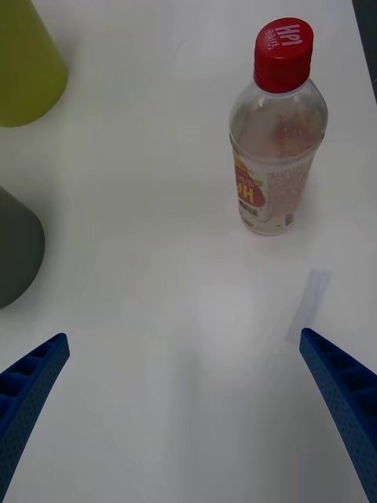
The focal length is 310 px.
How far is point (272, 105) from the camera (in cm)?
18.8
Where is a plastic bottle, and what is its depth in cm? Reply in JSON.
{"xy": [275, 141], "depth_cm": 20.2}
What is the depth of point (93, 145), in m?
0.44
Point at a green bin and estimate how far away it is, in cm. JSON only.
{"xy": [23, 67], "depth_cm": 41.3}
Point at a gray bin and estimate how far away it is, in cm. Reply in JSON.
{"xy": [16, 248], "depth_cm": 35.2}
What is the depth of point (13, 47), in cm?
38.9
